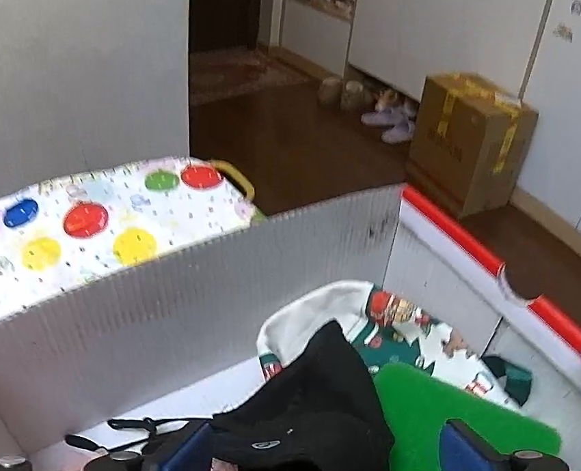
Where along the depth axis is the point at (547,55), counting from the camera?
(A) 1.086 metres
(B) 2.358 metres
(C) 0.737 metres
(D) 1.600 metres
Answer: (D) 1.600 metres
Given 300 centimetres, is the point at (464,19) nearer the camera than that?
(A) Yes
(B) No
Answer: (A) Yes
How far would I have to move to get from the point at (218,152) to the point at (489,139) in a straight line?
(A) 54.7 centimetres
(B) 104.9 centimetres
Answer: (B) 104.9 centimetres
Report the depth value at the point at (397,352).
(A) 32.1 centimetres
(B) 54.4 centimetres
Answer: (A) 32.1 centimetres
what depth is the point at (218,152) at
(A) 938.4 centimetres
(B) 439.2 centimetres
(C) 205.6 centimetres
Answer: (C) 205.6 centimetres
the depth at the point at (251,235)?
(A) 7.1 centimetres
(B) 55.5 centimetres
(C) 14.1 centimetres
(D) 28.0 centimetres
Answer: (D) 28.0 centimetres
